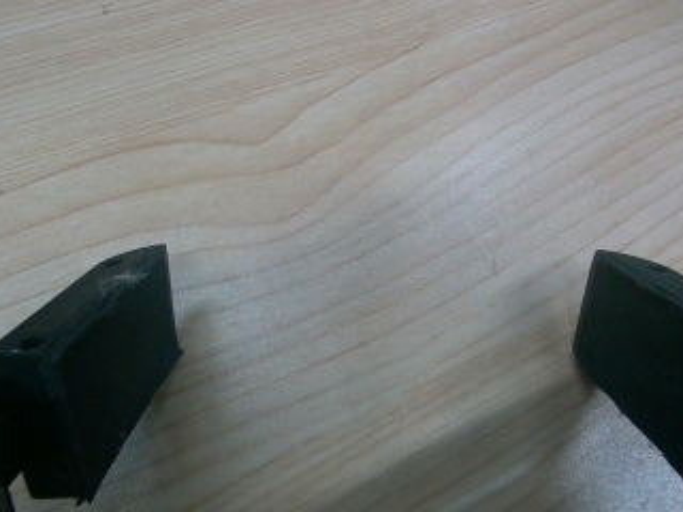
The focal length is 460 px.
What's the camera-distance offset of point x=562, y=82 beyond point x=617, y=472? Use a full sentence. The depth gap between point x=617, y=472 and the farther point x=562, y=82 is 4.5 centimeters.
